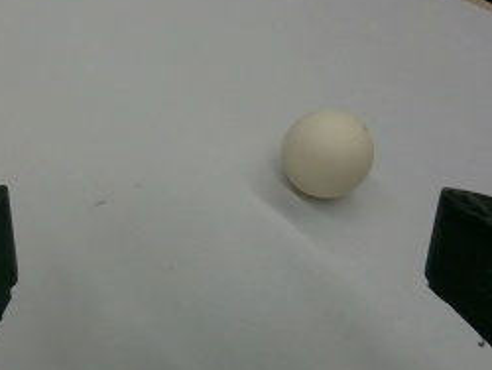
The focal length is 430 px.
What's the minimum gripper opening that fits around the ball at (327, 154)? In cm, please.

3.8 cm

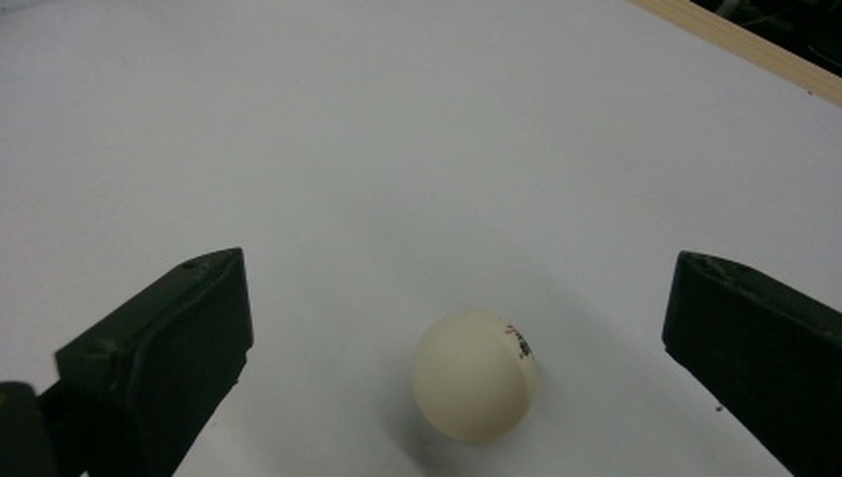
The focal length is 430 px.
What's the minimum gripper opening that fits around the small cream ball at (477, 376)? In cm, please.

3.8 cm

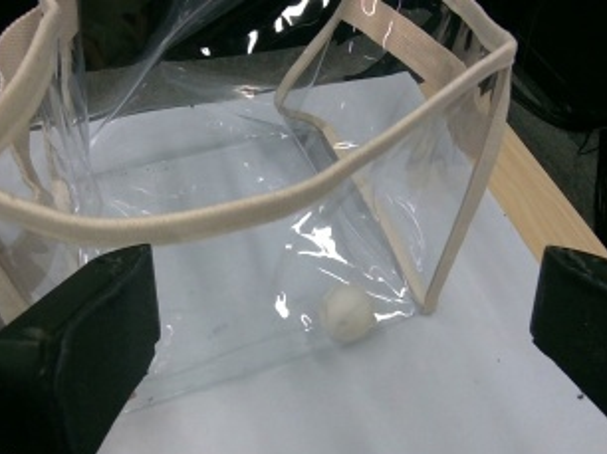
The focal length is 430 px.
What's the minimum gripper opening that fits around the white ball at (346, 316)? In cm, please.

4.3 cm

